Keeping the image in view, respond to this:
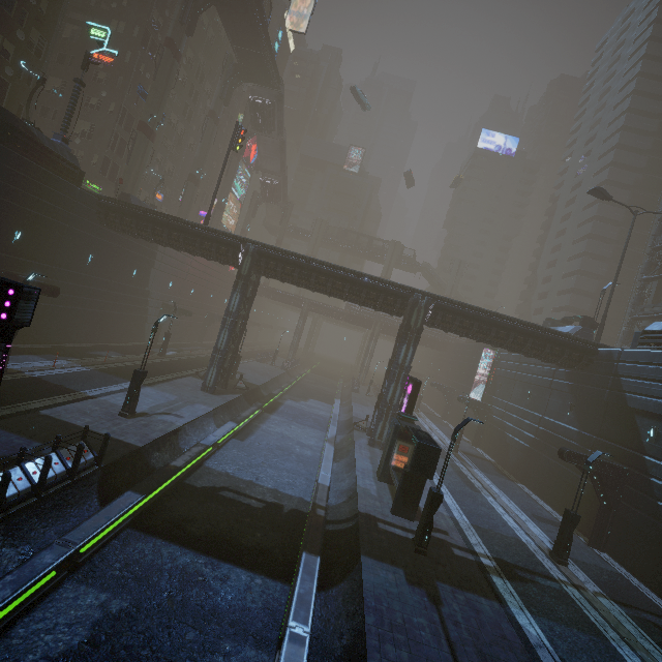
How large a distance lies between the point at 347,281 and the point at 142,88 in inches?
1203

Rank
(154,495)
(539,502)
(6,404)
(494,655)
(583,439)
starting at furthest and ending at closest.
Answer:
(539,502), (583,439), (6,404), (154,495), (494,655)

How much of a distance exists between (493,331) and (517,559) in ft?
46.4

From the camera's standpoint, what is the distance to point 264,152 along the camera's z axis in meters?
57.8

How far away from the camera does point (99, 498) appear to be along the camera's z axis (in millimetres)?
11711

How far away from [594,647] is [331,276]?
21908 mm

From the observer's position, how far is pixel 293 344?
6053 cm

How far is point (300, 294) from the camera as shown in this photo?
7088cm

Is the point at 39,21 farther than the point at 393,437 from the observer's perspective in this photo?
Yes

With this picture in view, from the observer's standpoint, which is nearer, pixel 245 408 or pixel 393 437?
pixel 393 437

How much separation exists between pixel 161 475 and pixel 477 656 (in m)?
12.2

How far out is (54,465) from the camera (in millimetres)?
10695

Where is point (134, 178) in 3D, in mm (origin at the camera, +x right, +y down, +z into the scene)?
(-20708, -16118, 34969)

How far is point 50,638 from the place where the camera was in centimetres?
734

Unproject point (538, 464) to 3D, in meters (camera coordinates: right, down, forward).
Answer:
(16.63, 10.74, 26.55)

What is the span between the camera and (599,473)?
738 inches

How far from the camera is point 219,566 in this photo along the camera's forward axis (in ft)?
35.4

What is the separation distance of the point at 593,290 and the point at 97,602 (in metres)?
65.7

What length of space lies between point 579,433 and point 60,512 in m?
28.7

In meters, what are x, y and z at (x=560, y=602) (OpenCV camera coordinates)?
(8.77, 10.39, 12.66)

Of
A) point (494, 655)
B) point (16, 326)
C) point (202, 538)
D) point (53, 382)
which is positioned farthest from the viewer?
point (53, 382)

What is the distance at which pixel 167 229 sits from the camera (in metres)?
25.5

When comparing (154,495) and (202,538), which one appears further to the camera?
(154,495)
